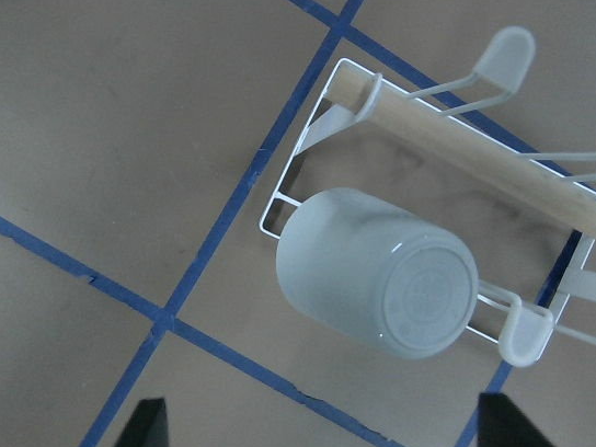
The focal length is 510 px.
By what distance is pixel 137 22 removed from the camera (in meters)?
0.341

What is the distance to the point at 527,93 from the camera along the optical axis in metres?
0.383

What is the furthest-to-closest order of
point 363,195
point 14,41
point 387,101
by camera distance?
point 14,41 → point 363,195 → point 387,101

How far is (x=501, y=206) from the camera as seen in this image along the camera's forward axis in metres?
0.383

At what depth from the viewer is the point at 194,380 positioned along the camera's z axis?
35.5 centimetres

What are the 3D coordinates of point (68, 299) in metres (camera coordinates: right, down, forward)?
(-0.156, 0.052, 0.341)

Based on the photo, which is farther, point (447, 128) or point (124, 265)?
point (124, 265)

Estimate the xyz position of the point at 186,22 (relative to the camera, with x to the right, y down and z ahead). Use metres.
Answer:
(-0.076, -0.137, 0.346)

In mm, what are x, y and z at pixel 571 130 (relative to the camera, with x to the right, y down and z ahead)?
(206, -70, 389)

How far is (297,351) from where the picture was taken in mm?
365

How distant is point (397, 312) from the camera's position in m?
0.206

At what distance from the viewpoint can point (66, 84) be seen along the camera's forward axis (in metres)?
0.336

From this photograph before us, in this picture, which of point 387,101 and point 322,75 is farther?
point 322,75

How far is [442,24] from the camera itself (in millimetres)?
372

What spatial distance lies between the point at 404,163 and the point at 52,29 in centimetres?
25.8

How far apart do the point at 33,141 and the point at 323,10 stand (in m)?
0.218

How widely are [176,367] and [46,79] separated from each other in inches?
8.45

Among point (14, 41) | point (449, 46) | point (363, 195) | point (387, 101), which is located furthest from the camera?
point (449, 46)

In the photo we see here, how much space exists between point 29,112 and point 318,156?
19.7 cm

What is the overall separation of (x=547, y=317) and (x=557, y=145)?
22.1 cm

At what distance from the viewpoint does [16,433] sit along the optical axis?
0.340 metres

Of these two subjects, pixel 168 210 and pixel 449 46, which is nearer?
pixel 168 210

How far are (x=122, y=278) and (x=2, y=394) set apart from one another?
11.2cm
